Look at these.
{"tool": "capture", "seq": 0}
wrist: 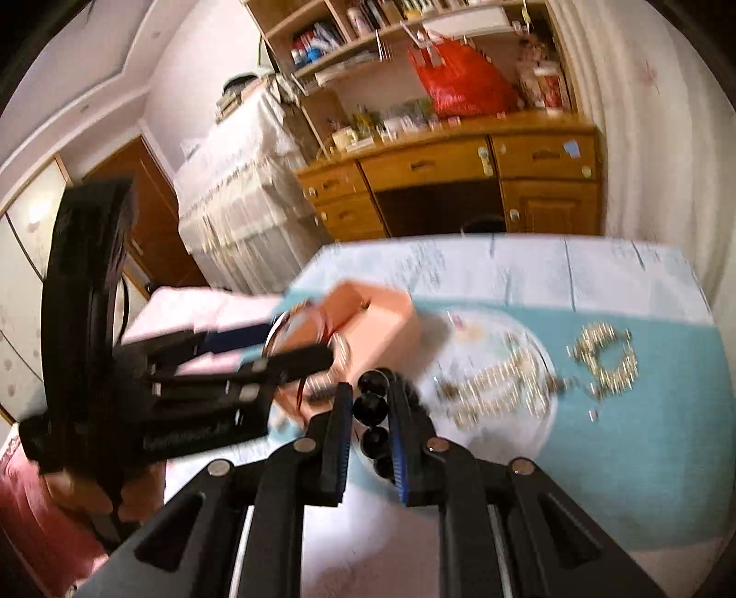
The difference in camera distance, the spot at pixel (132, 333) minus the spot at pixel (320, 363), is 1.2 m.
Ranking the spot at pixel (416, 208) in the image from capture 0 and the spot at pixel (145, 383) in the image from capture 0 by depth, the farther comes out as the spot at pixel (416, 208) in the image from capture 0.
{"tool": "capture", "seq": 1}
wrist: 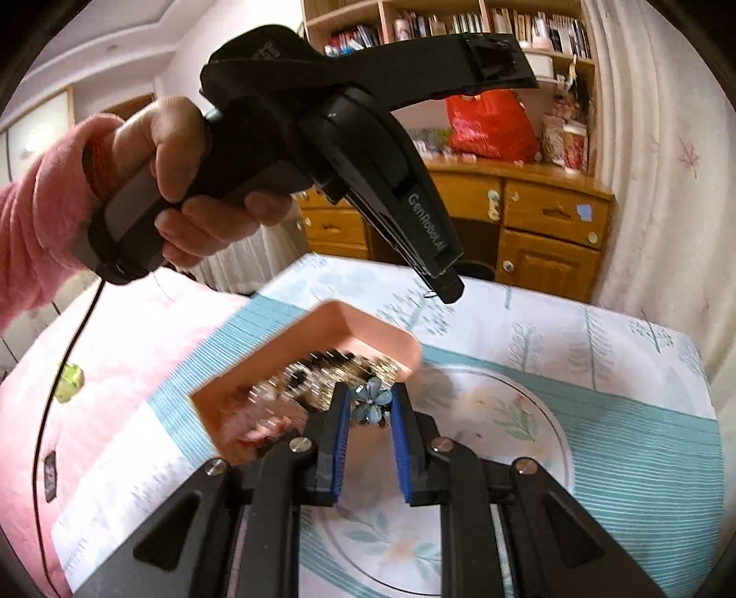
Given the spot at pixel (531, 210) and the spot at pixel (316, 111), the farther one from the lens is the spot at pixel (531, 210).
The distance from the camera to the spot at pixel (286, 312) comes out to 0.4 m.
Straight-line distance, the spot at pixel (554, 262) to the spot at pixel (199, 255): 0.9 m.
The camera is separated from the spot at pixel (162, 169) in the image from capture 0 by 2.3 m.
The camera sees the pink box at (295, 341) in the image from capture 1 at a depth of 0.3 m.
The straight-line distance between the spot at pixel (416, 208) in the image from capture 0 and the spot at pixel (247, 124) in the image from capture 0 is 1.0 m.
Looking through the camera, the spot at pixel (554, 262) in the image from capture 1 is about 0.7 m away.
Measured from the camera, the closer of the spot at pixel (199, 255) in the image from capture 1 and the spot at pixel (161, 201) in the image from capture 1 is the spot at pixel (161, 201) in the image from capture 1.
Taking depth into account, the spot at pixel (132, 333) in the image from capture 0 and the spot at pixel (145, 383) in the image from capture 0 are 1.9 m apart.
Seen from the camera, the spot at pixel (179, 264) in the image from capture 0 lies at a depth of 2.8 m.
